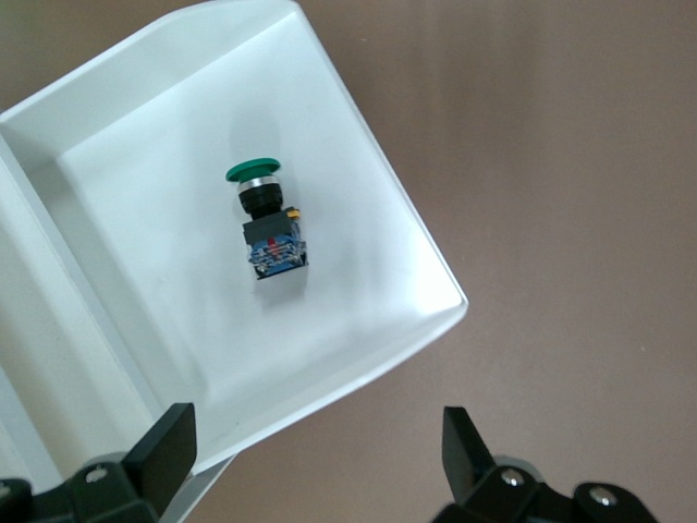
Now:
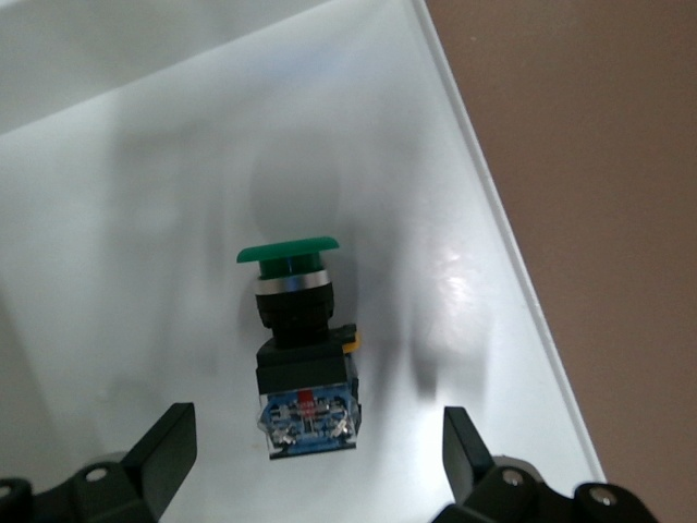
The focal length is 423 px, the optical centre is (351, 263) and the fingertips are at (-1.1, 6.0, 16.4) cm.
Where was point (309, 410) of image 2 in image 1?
[274, 248]
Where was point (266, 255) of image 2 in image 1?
[239, 168]
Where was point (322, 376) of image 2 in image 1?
[278, 229]
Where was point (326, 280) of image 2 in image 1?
[276, 181]
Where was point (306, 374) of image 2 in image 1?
[270, 229]
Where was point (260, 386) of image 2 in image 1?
[246, 240]
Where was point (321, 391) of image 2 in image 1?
[279, 238]
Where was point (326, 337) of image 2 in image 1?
[278, 209]
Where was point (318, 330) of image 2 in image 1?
[272, 205]
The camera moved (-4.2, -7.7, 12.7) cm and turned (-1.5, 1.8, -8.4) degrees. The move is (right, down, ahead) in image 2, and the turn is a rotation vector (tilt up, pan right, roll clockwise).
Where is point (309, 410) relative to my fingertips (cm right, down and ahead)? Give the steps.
Same point in image 1: (274, 248)
Lens distortion: small
Corrected for the turn = (274, 248) rotated by (1.5, -1.8, 8.4) degrees = (264, 225)
Shift in y = 225 - 410 = -185 px
Pixels from centre = 225 - 263 = -38 px
Depth = (focal length · move down - pixels from centre · move ahead) / shift = (423 · (-7.7) - (-38) · 12.7) / (-185) = (-3257.1 - (-482.6)) / (-185) = -2774.5 / (-185) = 15.0 cm
Right of the camera = (x - centre x) · depth / focal length = (309 - 351) · 15.0 / 423 = -1.5 cm
Down from the camera = (y - centre y) · depth / focal length = (410 - 263) · 15.0 / 423 = 5.2 cm
From the fingertips = (right, down, depth) - fingertips = (-1.5, 5.2, 15.0) - (-1.1, 6.0, 16.4) = (-0.4, -0.8, -1.4) cm
Between the fingers? yes
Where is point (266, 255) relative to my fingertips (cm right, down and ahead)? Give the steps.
Same point in image 1: (239, 168)
Lens distortion: small
Corrected for the turn = (239, 168) rotated by (1.5, -1.8, 8.4) degrees = (240, 139)
Shift in y = 139 - 255 = -116 px
Pixels from centre = 139 - 263 = -124 px
Depth = (focal length · move down - pixels from centre · move ahead) / shift = (423 · (-7.7) - (-124) · 12.7) / (-116) = (-3257.1 - (-1574.8)) / (-116) = -1682.3 / (-116) = 14.5 cm
Right of the camera = (x - centre x) · depth / focal length = (266 - 351) · 14.5 / 423 = -2.9 cm
Down from the camera = (y - centre y) · depth / focal length = (255 - 263) · 14.5 / 423 = -0.3 cm
From the fingertips = (right, down, depth) - fingertips = (-2.9, -0.3, 14.5) - (-1.1, 6.0, 16.4) = (-1.8, -6.3, -1.9) cm
Between the fingers? no
